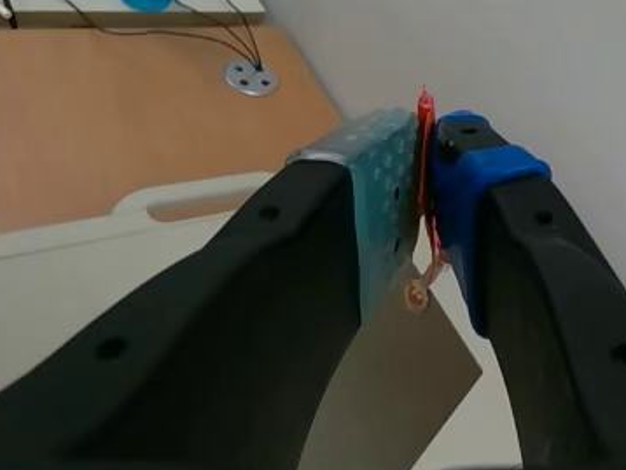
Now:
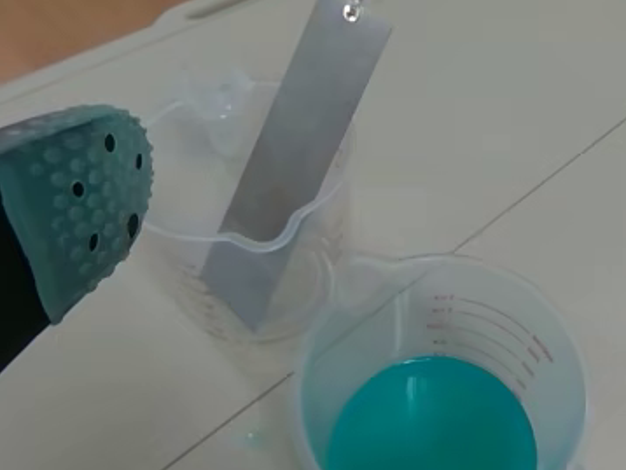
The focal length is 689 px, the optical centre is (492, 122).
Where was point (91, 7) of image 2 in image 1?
[56, 80]
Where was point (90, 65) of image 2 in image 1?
[40, 248]
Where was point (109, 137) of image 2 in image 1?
on the gripper
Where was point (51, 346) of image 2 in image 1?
out of view
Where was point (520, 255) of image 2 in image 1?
out of view
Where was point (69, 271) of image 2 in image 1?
on the gripper
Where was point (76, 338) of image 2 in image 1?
out of view
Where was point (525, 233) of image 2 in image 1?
out of view
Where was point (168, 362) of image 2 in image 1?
out of view
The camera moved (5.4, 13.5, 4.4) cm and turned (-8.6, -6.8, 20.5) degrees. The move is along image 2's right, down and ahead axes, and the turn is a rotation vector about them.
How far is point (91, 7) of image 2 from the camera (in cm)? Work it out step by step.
Match in image 1: (56, 80)
Lens distortion: too large to triangulate
Depth ≈ 83.2 cm
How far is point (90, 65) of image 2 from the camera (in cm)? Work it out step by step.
Match in image 1: (40, 248)
Lens distortion: too large to triangulate
Depth ≈ 42.8 cm
